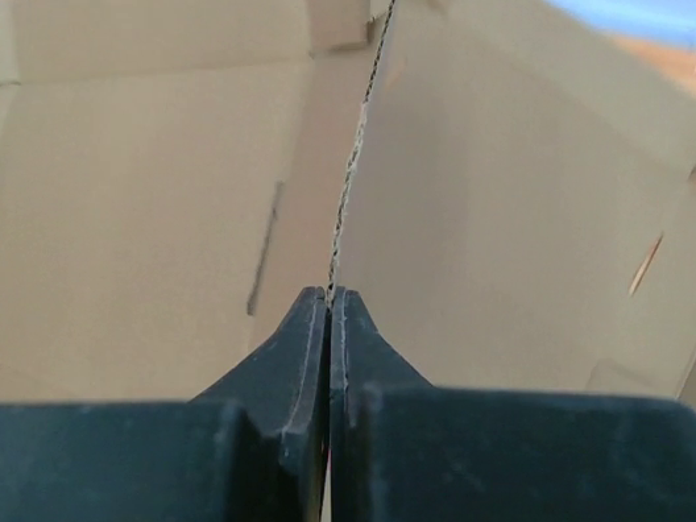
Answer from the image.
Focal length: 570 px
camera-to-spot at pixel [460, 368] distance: 418 mm
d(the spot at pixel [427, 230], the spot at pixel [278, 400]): 371 mm
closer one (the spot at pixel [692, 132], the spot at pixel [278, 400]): the spot at pixel [278, 400]
